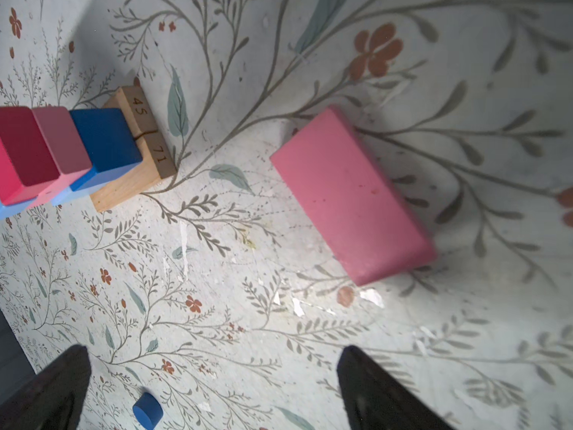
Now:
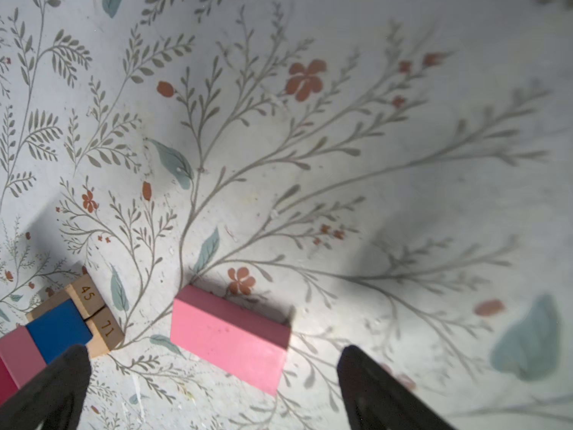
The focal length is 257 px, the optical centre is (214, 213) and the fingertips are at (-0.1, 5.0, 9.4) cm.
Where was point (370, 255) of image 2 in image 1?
out of view
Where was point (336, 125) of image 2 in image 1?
out of view
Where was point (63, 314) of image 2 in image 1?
[111, 119]
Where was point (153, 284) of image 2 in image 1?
[228, 86]
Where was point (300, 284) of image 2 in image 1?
[496, 34]
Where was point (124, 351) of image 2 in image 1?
[174, 193]
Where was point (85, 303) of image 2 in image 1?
[136, 117]
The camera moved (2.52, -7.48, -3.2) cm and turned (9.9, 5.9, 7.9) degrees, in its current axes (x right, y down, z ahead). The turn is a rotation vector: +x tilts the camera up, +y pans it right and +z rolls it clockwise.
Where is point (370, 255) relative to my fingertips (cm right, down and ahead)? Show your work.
Same point in image 1: out of view, so can't triangulate
Estimated depth ≈ 10.5 cm
Right of the camera = (x − centre x) × depth / focal length = (370 − 214) × 10.5 / 257 = 6.4 cm
Down from the camera = (y − centre y) × depth / focal length = (255 − 213) × 10.5 / 257 = 1.7 cm
From the fingertips = (right, down, depth) − fingertips = (6.4, 1.7, 10.5) − (-0.1, 5.0, 9.4) = (6.5, -3.3, 1.1) cm
Between the fingers? no
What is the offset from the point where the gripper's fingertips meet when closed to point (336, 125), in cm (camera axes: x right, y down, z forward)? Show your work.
Same point in image 1: out of view, so can't triangulate
Estimated depth ≈ 9.9 cm
Right of the camera ≈ 4.7 cm
Down from the camera ≈ -3.2 cm
From the fingertips = (right, down, depth) − fingertips = (4.7, -3.2, 9.9) − (-0.1, 5.0, 9.4) = (4.8, -8.2, 0.5) cm
Between the fingers? no
